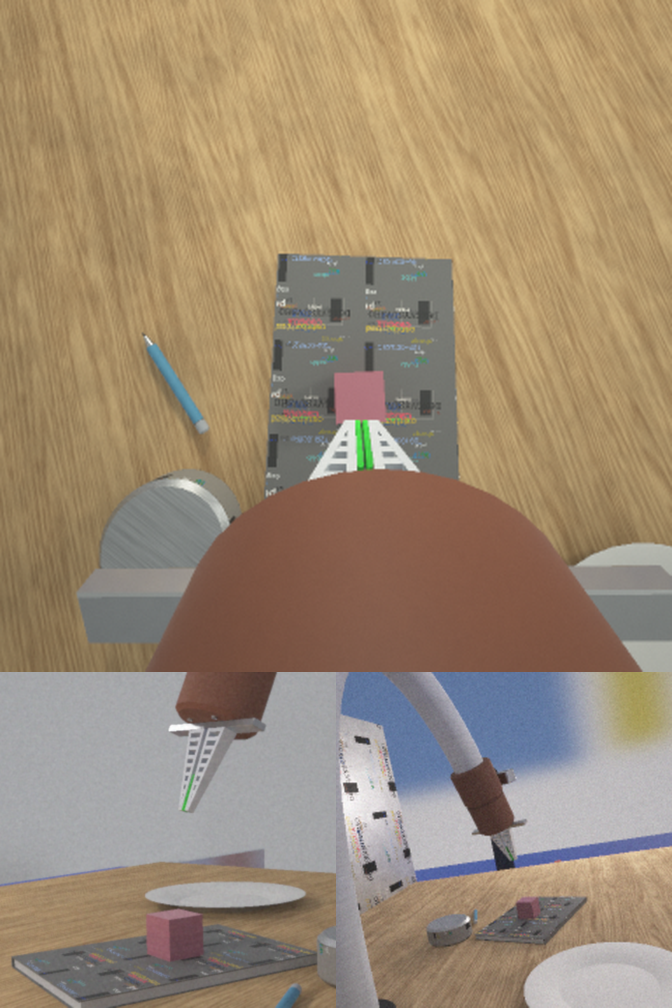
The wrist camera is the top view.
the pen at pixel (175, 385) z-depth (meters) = 0.257
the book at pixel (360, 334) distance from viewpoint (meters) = 0.263
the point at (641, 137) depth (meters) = 0.305
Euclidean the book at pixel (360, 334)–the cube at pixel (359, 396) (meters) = 0.058
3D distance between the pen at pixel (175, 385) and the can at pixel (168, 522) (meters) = 0.093
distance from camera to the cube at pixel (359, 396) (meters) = 0.222
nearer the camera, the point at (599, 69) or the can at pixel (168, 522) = can at pixel (168, 522)
